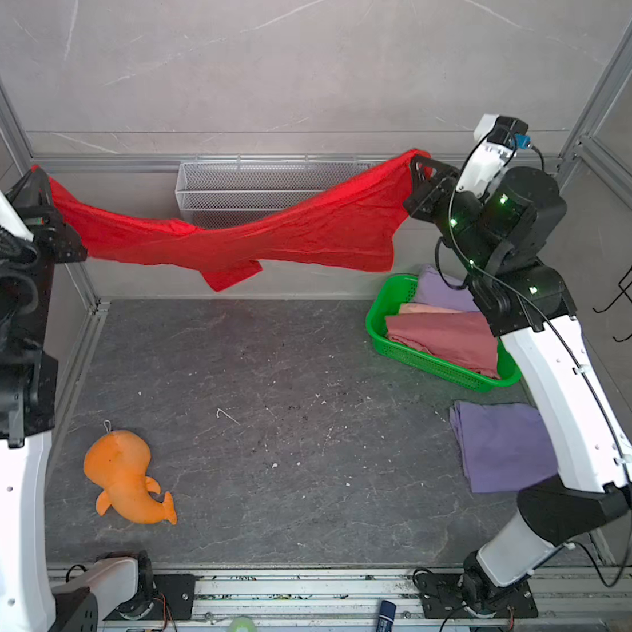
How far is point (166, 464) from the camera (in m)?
0.921
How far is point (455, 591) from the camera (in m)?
0.751
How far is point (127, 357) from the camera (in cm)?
111.0
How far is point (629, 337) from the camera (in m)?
0.775
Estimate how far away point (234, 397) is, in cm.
102.1
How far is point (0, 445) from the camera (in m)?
0.361
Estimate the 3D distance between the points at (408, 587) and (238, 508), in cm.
34.8
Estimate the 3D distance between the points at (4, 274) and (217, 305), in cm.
87.3
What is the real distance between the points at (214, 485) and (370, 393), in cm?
42.9
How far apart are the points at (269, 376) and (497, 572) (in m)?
0.611
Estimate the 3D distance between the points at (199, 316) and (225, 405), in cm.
30.3
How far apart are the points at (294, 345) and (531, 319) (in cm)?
71.5
